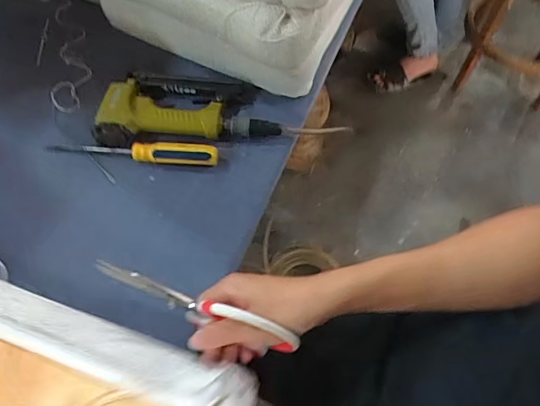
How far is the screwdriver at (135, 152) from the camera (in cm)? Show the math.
Edge pixels: (47, 147), (219, 156)
Actual size across the view ≈ 23.6 cm
Size in pixels = √((219 − 47)² + (156 − 147)²) = 172 px
Focal length ≈ 430 px
Depth = focal length × actual size / size in pixels = 430 × 23.6 / 172 = 59.0 cm
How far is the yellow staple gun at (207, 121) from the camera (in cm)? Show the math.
Edge pixels: (93, 136), (280, 124)
Actual size across the view ≈ 26.5 cm
Size in pixels = √((280 − 93)² + (136 − 124)²) = 187 px
Depth = focal length × actual size / size in pixels = 430 × 26.5 / 187 = 60.9 cm
